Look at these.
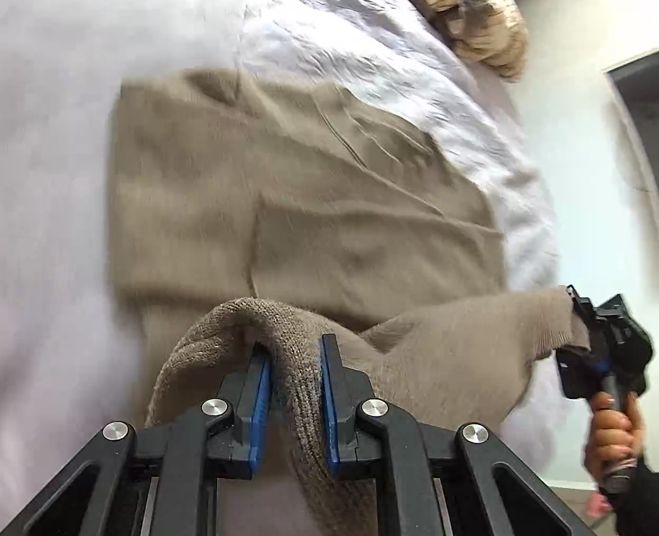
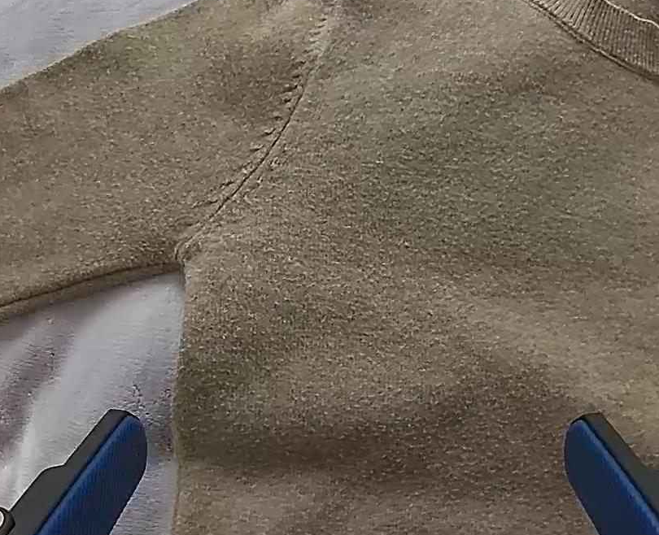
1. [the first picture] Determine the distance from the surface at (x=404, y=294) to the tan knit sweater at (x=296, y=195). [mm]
136
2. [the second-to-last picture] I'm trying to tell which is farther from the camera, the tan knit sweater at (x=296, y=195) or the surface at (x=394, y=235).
surface at (x=394, y=235)
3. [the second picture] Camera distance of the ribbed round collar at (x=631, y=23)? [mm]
208
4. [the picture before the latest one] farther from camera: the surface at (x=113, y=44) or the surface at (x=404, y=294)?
surface at (x=404, y=294)
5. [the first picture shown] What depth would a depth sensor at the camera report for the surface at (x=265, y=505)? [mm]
182
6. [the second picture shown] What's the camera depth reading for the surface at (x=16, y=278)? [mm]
220
